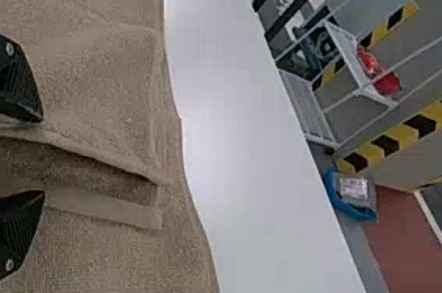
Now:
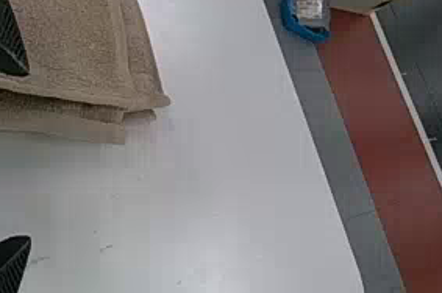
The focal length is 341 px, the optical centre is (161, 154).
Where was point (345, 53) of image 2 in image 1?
[394, 234]
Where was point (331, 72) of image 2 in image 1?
[381, 255]
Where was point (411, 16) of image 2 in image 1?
out of view
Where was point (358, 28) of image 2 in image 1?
[402, 205]
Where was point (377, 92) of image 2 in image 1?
[435, 283]
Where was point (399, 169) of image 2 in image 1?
out of view
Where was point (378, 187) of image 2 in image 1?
out of view
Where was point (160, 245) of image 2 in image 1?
out of view
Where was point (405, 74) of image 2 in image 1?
out of view
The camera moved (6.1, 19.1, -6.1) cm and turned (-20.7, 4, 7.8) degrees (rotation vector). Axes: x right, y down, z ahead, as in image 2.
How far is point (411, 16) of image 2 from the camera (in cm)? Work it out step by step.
Match in image 1: out of view, so can't triangulate
Estimated depth: about 295.2 cm
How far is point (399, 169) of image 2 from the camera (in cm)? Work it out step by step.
Match in image 1: out of view, so can't triangulate
Estimated depth: about 204.0 cm
